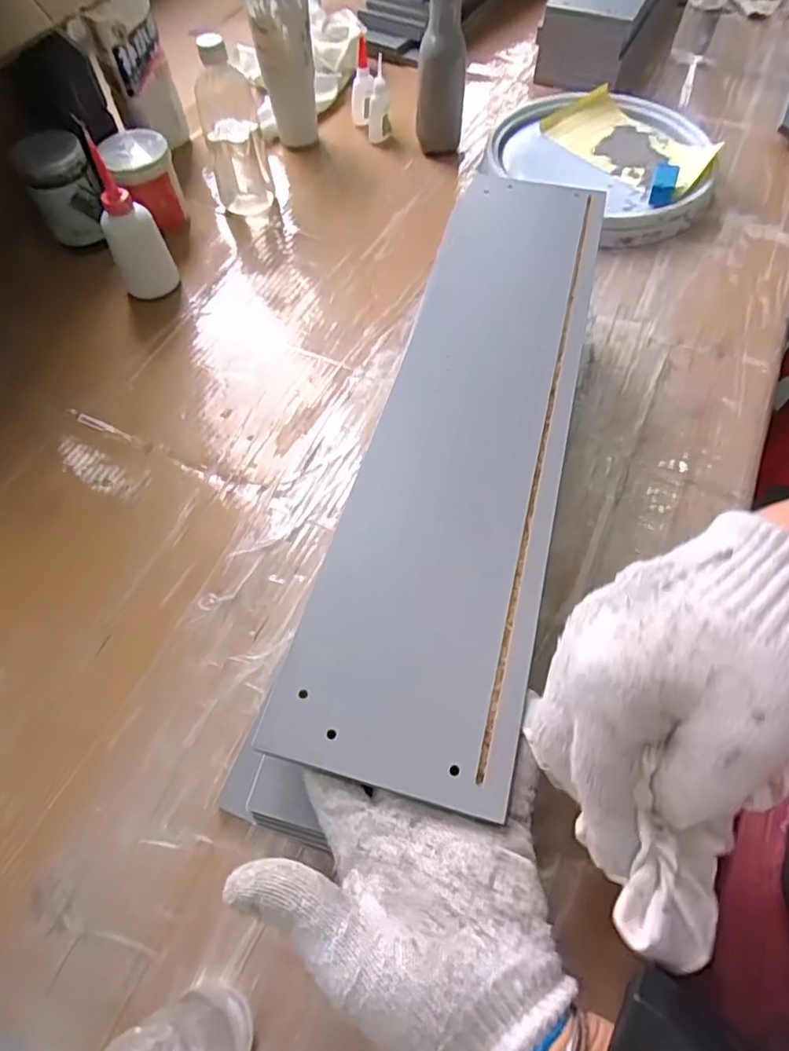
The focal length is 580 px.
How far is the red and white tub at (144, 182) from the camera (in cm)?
73.9
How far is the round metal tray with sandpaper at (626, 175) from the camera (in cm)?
79.1
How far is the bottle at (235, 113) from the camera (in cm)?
72.6
